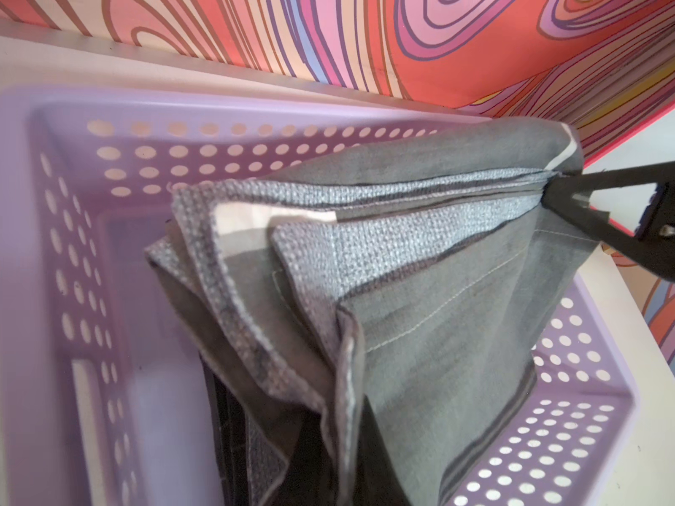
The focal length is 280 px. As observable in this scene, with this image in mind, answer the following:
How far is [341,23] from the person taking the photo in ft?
0.91

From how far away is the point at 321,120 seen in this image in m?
0.17

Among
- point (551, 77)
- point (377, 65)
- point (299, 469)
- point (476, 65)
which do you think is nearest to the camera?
point (299, 469)

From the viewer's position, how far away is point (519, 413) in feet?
0.80

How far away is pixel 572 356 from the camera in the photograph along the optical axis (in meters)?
0.25

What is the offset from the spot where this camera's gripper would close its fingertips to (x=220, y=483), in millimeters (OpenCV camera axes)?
(-63, 65, 56)

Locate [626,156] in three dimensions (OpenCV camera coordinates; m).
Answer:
(0.333, -0.104, 0.321)

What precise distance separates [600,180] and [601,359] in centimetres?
14.5

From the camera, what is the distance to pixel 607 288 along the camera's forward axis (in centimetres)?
44.4

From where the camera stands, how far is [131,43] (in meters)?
0.23

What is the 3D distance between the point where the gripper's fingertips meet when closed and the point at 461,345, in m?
0.08

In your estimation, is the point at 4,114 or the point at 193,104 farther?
the point at 193,104

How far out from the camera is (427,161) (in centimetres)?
13.3

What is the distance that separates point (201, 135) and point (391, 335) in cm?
13.1

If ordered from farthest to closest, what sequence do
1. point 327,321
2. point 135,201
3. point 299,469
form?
point 135,201
point 327,321
point 299,469

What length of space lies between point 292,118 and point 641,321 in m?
0.63

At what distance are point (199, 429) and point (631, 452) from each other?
473 mm

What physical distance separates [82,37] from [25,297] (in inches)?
9.16

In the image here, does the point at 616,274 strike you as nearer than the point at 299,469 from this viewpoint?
No

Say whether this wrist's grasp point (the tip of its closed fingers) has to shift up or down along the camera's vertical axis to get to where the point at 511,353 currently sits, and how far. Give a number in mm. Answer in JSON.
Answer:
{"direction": "down", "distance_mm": 27}

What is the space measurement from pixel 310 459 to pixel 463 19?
1.354 feet

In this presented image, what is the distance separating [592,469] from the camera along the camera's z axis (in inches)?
6.93

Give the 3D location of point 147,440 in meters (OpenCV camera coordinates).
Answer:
(-0.096, 0.089, 0.145)

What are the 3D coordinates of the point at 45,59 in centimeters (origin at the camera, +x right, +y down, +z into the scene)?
(-19.3, -12.0, 18.7)

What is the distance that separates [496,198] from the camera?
0.17m

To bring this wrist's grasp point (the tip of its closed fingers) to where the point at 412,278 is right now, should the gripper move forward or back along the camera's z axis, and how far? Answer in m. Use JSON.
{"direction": "forward", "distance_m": 0.025}

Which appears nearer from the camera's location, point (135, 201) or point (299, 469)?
point (299, 469)
